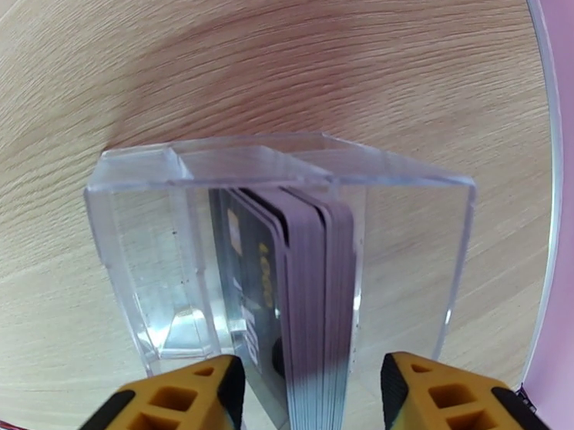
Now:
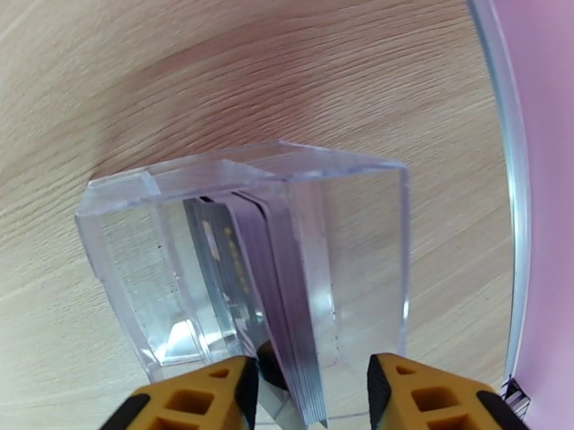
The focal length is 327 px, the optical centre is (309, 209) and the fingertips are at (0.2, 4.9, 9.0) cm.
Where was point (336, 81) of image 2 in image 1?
[410, 70]
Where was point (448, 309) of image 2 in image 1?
[484, 313]
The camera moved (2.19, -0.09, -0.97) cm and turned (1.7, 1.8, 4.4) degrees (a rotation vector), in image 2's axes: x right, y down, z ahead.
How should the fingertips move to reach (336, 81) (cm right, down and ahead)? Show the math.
Same point in image 1: (410, 70)
Lens distortion: too large to triangulate
Depth by eye ≈ 13.3 cm
Right of the camera ≈ 1.2 cm
Down from the camera ≈ -5.6 cm
From the fingertips = (right, down, depth) − fingertips = (1.2, -5.6, 13.3) − (0.2, 4.9, 9.0) = (1.0, -10.5, 4.3) cm
Between the fingers? no
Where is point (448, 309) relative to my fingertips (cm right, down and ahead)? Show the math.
Same point in image 1: (484, 313)
Lens distortion: too large to triangulate
Depth by eye ≈ 18.8 cm
Right of the camera ≈ 8.9 cm
Down from the camera ≈ 6.5 cm
From the fingertips = (right, down, depth) − fingertips = (8.9, 6.5, 18.8) − (0.2, 4.9, 9.0) = (8.7, 1.6, 9.8) cm
Between the fingers? no
